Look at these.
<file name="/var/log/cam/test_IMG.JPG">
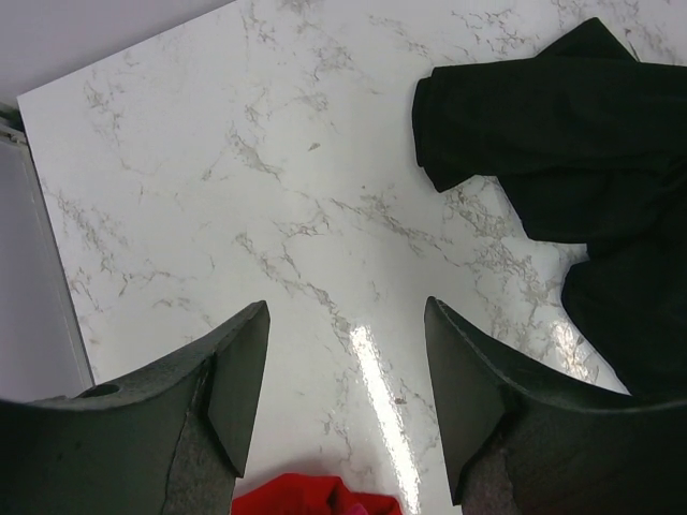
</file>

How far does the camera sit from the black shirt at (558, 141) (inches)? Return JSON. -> {"value_in": 13.7}
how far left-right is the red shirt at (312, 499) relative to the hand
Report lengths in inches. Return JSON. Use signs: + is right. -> {"right_in": -1.1}
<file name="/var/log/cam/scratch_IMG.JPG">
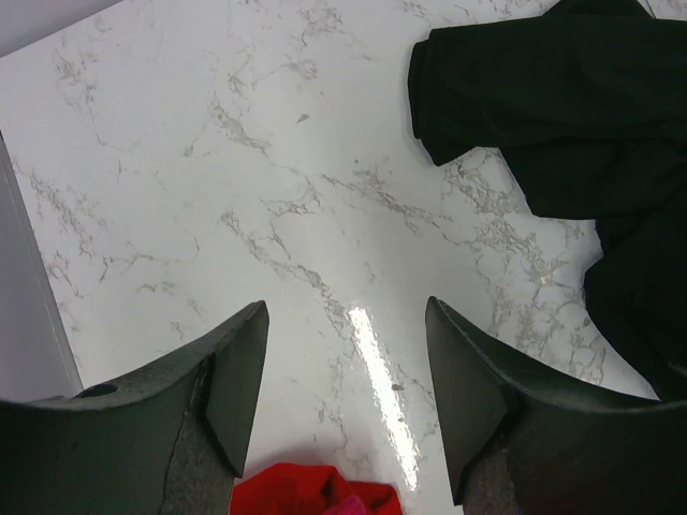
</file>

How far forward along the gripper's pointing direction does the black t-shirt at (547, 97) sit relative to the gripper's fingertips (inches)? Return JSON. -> {"value_in": 8.7}
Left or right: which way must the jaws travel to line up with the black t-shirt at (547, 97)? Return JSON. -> {"value": "right"}
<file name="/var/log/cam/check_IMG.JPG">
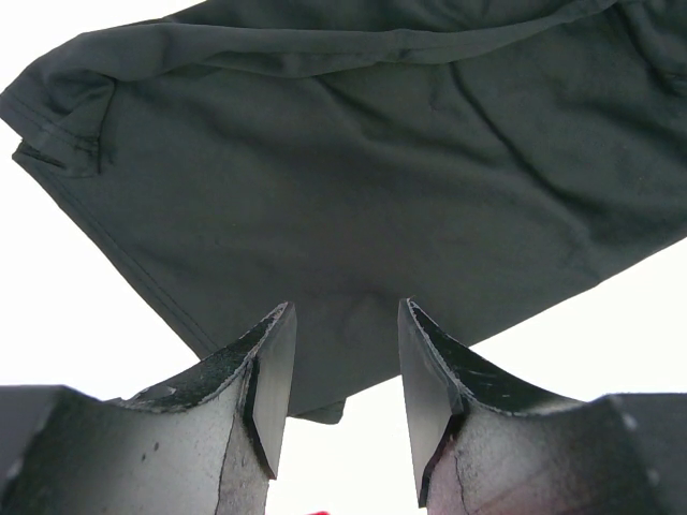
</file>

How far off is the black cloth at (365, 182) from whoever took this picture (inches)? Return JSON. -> {"value_in": 10.8}
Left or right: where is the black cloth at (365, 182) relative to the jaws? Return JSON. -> {"value": "right"}
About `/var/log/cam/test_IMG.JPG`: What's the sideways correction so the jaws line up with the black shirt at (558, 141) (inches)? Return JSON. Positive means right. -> {"right_in": 6.9}
